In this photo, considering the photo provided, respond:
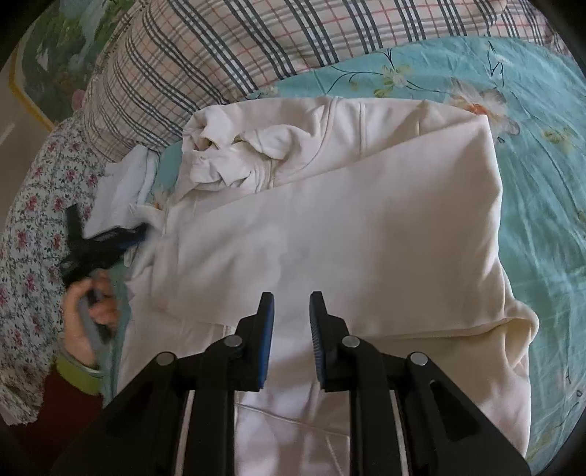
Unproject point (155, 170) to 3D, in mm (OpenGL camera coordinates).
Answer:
(-377, 206, -525)

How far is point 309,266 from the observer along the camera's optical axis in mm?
199

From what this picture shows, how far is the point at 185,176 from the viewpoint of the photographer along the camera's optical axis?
0.981 feet

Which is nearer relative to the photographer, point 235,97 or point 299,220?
point 299,220

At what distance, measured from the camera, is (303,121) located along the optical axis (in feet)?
0.810

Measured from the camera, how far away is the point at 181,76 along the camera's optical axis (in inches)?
12.57

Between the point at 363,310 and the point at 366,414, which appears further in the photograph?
the point at 363,310

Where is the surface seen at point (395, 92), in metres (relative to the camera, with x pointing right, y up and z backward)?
(0.131, 0.191, -0.216)

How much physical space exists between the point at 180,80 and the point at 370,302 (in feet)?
1.644

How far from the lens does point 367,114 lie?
8.49 inches

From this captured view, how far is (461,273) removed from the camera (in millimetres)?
115

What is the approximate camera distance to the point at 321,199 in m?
0.222

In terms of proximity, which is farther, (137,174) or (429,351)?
(137,174)

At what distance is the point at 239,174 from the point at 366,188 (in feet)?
0.540

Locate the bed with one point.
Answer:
(542, 154)

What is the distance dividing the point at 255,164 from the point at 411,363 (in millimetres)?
278

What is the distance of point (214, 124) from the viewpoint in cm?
31.7

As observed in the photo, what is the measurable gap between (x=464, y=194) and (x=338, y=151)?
14.6 centimetres
